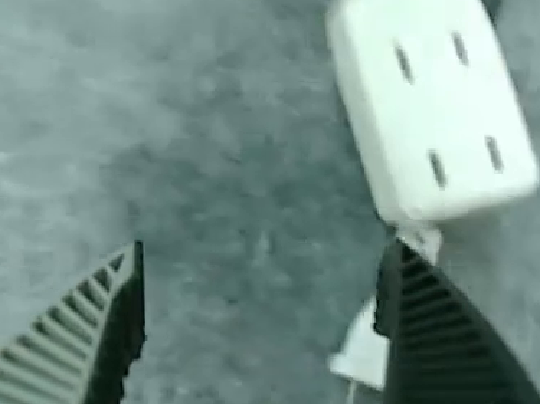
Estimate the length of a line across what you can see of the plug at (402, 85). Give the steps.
Actual size ≈ 3.3 cm
Edge pixels: (345, 103), (501, 54)
Size in the image = √((501 - 345)² + (103 - 54)²) = 164 px
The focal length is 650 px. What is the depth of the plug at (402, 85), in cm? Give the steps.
Depth = focal length · actual size / size in the image = 650 · 3.3 / 164 = 13.1 cm
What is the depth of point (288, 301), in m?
0.153
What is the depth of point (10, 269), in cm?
14.3
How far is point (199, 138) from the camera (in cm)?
14.9
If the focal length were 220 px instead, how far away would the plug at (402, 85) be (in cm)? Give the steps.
Depth = focal length · actual size / size in the image = 220 · 3.3 / 164 = 4.4 cm
